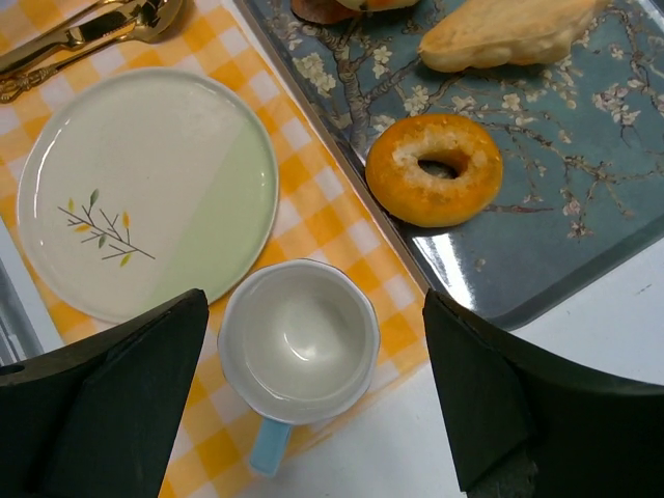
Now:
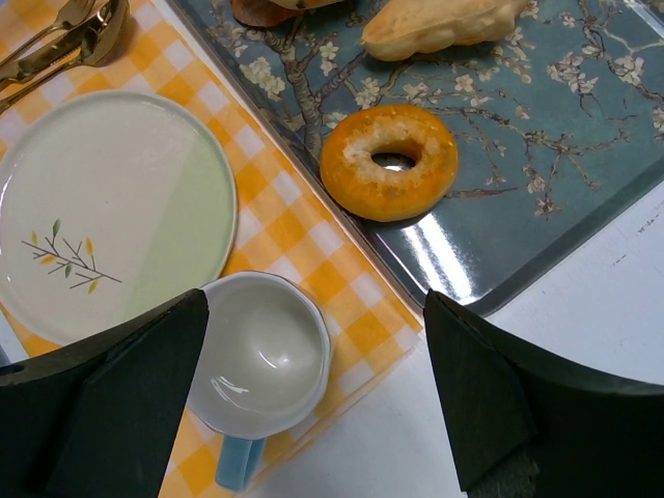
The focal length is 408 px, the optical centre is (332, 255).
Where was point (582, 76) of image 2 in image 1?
[625, 107]
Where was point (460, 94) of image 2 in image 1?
[506, 112]
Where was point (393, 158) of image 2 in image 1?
[435, 166]
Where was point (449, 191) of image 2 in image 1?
[489, 204]
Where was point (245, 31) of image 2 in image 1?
[301, 26]
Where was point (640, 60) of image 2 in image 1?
out of view
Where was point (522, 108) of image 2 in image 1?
[565, 132]
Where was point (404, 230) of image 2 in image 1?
[441, 238]
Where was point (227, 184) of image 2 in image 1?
[270, 173]
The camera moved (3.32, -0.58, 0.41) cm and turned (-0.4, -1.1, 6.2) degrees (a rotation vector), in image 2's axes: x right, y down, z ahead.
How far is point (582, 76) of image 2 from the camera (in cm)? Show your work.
Same point in image 1: (625, 107)
Lens distortion: small
Corrected for the turn = (625, 107) rotated by (0.4, 1.1, -6.2) degrees = (620, 70)
Disparity in x = 620 - 582 = 38 px
Pixels from centre = 620 - 332 = 288 px
Depth = (focal length × move right - pixels from centre × move ahead) / disparity = (408 × 3.32 - 288 × 0.41) / 38 = (1354.56 - 118.08) / 38 = 1236.48 / 38 = 32.5 cm
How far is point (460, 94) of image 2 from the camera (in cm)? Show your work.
Same point in image 1: (506, 112)
Lens distortion: small
Corrected for the turn = (506, 112) rotated by (0.4, 1.1, -6.2) degrees = (499, 89)
Disparity in x = 499 - 460 = 39 px
Pixels from centre = 499 - 332 = 167 px
Depth = (focal length × move right - pixels from centre × move ahead) / disparity = (408 × 3.32 - 167 × 0.41) / 39 = (1354.56 - 68.47) / 39 = 1286.09 / 39 = 33.0 cm
